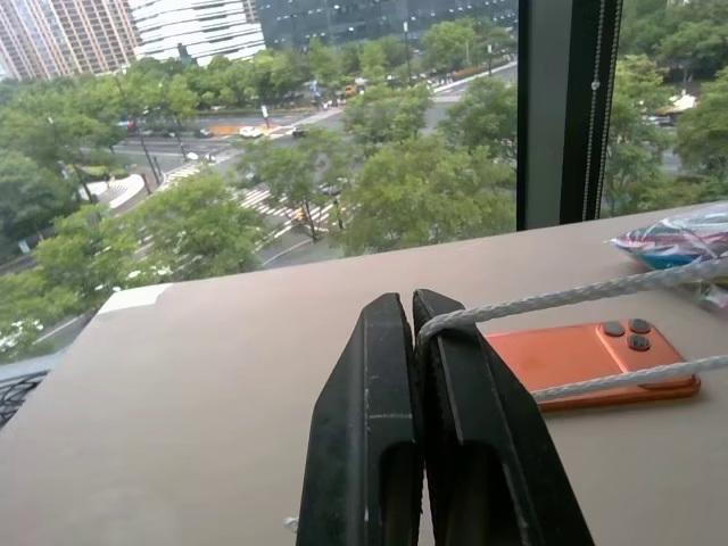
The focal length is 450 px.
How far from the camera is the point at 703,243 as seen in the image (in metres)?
0.408

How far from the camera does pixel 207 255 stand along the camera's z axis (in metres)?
1.244

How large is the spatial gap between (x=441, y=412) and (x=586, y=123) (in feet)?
2.811

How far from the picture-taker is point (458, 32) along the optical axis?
3.274ft

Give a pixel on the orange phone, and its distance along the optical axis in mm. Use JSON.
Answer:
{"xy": [586, 360], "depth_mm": 337}

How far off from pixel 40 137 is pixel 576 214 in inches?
47.80

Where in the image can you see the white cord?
[569, 299]

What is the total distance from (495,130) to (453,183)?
6.58 inches

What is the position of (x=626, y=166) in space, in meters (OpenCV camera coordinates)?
(0.580, -0.241, 0.985)

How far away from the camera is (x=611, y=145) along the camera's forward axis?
956 millimetres

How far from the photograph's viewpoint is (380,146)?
1124 millimetres

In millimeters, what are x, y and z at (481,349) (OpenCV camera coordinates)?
(19, 12, 73)

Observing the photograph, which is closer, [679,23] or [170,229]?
[679,23]

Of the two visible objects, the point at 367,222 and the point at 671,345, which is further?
the point at 367,222

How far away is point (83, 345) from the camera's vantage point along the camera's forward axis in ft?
1.688

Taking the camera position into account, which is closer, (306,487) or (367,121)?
(306,487)

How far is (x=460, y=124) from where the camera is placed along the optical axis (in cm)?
110.8

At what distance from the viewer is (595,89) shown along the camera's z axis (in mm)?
758

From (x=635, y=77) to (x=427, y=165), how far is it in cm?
48.1
